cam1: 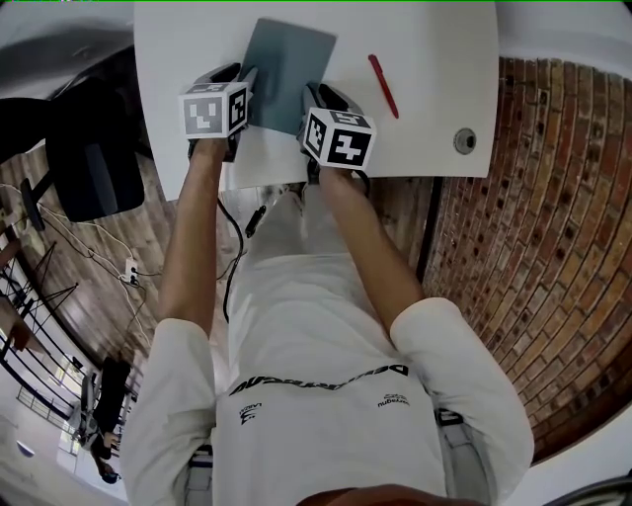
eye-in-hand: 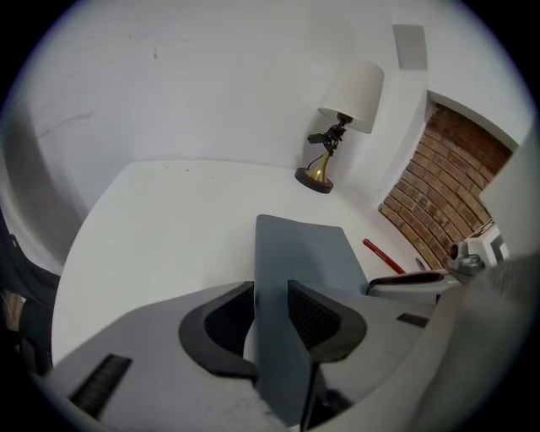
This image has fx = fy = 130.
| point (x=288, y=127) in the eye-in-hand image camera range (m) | 0.34 |
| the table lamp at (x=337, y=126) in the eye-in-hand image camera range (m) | 0.28 |
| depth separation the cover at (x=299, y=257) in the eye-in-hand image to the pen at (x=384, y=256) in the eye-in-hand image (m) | 0.06 |
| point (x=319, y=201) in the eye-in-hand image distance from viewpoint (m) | 0.31 |
